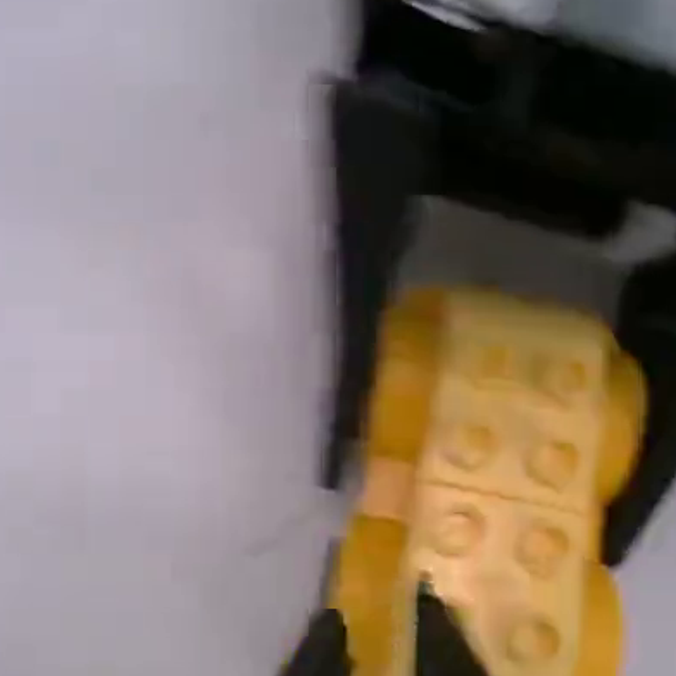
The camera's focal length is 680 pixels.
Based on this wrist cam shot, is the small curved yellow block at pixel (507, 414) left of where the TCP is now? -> No.
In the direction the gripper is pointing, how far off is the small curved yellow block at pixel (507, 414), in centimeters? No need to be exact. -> Around 4 cm to go.
